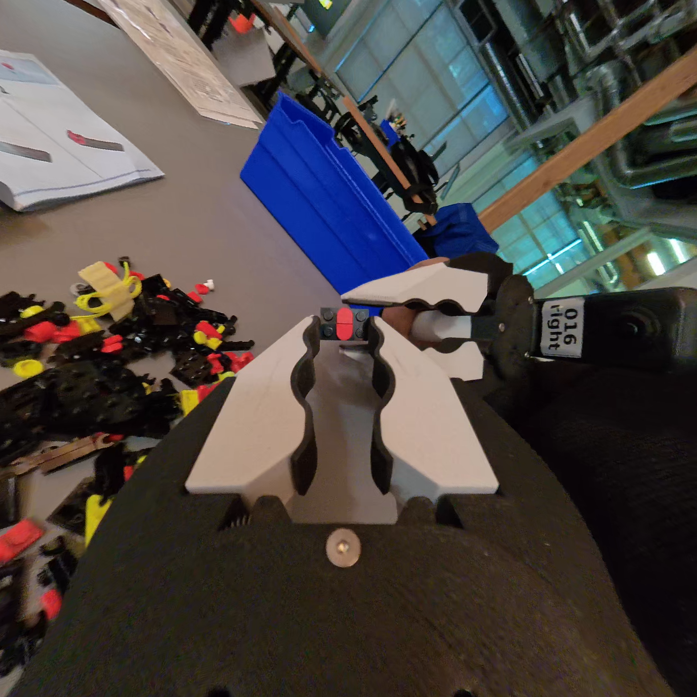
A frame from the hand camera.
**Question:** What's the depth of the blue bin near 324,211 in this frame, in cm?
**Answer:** Close to 35.4 cm.

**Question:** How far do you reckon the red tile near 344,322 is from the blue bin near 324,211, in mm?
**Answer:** 264 mm or so.

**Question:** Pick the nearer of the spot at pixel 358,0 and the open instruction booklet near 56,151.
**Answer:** The open instruction booklet near 56,151, I think.

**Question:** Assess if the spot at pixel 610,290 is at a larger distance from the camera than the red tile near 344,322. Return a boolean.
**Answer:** true

